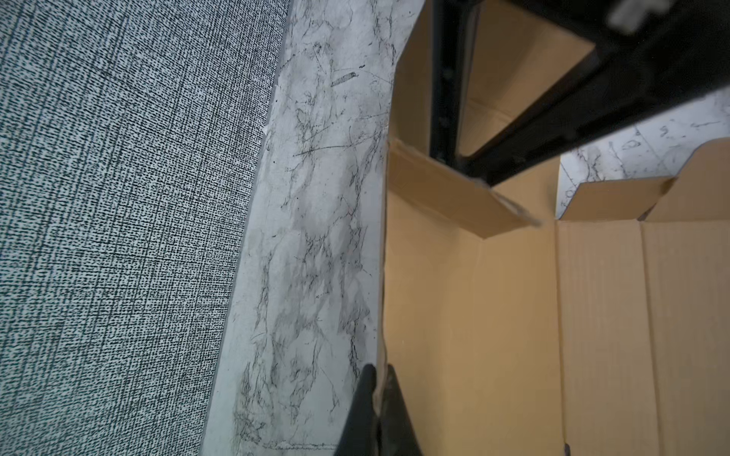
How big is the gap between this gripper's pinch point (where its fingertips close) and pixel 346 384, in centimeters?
20.4

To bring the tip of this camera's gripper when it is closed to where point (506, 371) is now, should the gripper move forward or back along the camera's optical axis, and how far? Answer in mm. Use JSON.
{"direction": "forward", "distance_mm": 64}

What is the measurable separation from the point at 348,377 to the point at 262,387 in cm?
13.6

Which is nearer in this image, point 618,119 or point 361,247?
point 618,119

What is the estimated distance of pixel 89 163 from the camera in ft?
0.959

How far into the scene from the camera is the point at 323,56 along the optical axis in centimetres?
38.8

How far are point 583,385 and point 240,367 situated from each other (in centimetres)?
38.2

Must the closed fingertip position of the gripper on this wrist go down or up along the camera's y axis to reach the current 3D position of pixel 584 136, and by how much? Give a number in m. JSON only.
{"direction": "up", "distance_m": 0.076}

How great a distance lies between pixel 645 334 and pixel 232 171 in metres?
0.509

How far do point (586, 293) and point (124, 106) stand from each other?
512mm

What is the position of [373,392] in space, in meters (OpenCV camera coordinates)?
(-0.001, 0.045, 0.078)

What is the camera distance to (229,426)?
0.343 meters

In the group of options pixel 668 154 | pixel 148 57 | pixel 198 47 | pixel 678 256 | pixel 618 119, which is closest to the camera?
pixel 618 119

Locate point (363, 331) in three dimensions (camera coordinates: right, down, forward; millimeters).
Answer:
(-13, 97, 272)

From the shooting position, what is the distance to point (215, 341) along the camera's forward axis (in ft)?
1.342

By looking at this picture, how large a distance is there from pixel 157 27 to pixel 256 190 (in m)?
0.226

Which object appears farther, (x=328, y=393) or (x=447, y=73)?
(x=328, y=393)

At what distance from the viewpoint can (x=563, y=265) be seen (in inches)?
7.42

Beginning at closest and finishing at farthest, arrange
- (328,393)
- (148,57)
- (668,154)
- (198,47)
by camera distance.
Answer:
(668,154) → (328,393) → (148,57) → (198,47)

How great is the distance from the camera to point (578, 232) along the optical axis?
7.29 inches

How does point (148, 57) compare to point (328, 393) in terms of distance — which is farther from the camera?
point (148, 57)

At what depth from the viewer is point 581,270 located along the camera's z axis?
0.599ft

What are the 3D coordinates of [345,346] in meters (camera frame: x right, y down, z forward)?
(-0.033, 0.115, 0.279)

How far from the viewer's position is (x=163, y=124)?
347 mm

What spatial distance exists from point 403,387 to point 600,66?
13.0 centimetres

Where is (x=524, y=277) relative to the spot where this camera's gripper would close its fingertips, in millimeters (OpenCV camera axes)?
(103, -23, 81)

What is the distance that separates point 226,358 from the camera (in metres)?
0.371
